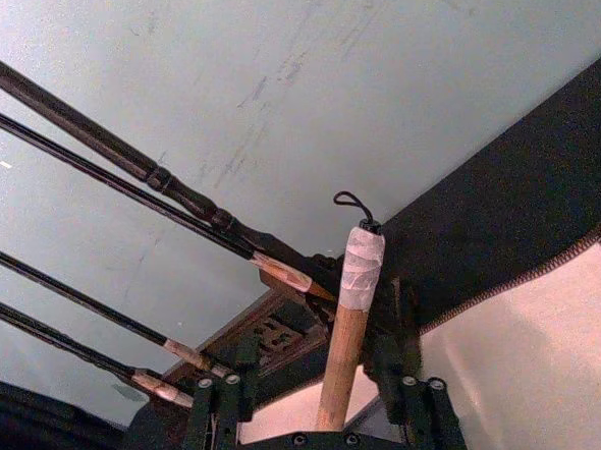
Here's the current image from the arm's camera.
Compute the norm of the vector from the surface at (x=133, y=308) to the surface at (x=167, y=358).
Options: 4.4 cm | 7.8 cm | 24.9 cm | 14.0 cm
14.0 cm
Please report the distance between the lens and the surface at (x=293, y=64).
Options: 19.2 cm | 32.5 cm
32.5 cm
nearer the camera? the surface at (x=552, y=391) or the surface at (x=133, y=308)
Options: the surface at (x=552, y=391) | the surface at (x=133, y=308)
the surface at (x=552, y=391)
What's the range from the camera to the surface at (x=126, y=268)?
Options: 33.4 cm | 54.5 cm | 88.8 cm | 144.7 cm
54.5 cm
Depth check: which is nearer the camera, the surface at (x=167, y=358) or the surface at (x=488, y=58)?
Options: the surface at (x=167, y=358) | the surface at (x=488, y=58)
the surface at (x=488, y=58)
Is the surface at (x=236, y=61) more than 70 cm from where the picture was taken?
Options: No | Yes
No
